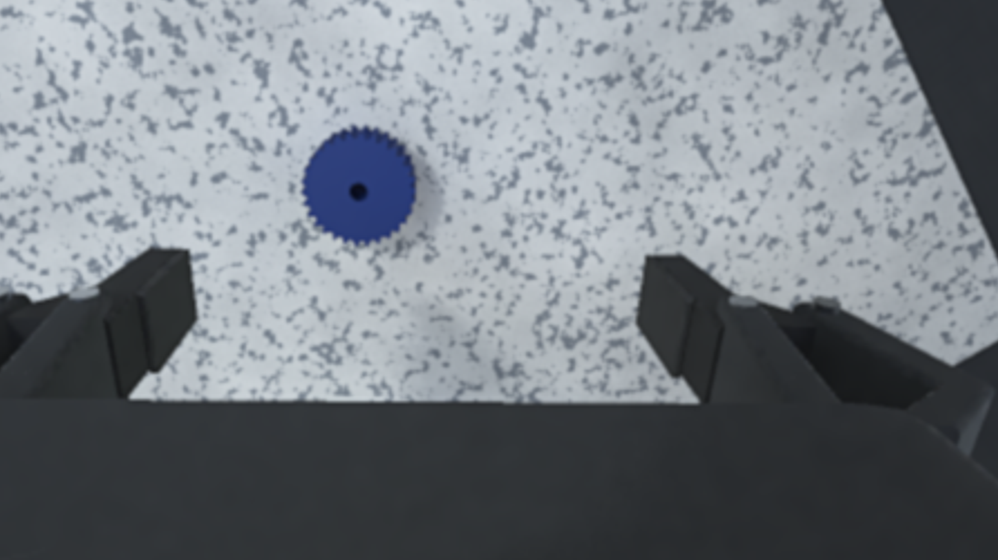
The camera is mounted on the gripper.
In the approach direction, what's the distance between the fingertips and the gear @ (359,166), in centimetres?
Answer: 8.4 centimetres
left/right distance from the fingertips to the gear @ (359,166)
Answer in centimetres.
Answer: left: 2.1 centimetres
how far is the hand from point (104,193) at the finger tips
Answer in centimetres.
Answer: 15.9 centimetres
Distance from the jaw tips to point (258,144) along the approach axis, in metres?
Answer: 0.105 metres
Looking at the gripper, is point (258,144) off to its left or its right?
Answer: left
